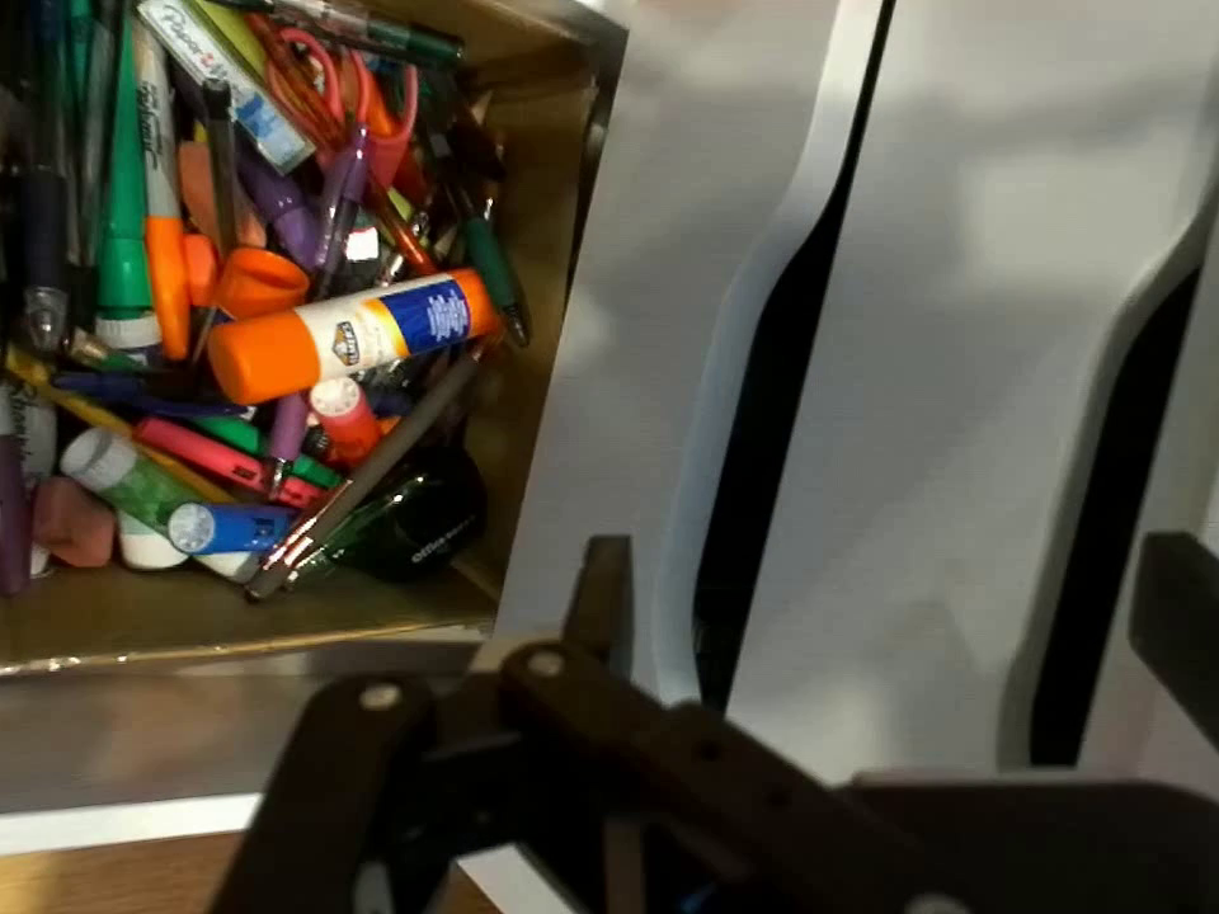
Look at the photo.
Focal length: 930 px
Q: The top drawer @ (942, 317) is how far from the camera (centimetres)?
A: About 23.9 cm.
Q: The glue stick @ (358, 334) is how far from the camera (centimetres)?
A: About 32.4 cm.
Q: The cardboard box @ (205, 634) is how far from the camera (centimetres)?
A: About 31.6 cm.
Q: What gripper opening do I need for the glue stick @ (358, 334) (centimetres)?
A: About 2.7 cm.
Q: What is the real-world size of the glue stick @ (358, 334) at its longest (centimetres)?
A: About 10.3 cm.
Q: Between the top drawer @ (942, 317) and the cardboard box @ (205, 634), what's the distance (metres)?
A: About 0.261 m.
